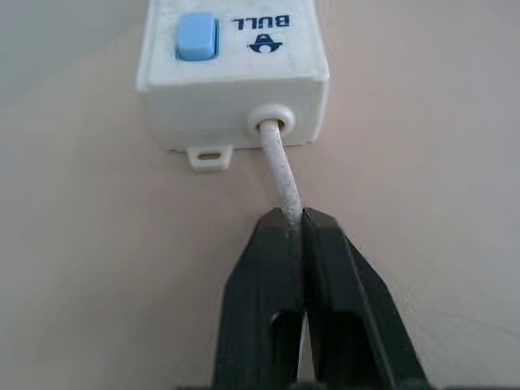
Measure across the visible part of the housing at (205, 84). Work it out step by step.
True span ≈ 5.8 cm
Endpoints: (136, 84), (328, 84)
Span in pixels = 328 - 136 = 192 px
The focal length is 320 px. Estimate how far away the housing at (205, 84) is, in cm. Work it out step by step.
Distance = focal length × true span / span in pixels = 320 × 5.8 / 192 = 9.7 cm
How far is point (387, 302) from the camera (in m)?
0.063
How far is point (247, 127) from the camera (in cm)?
10.8
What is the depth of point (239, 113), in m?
0.104
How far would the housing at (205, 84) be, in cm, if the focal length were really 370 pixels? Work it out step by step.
Distance = focal length × true span / span in pixels = 370 × 5.8 / 192 = 11.2 cm
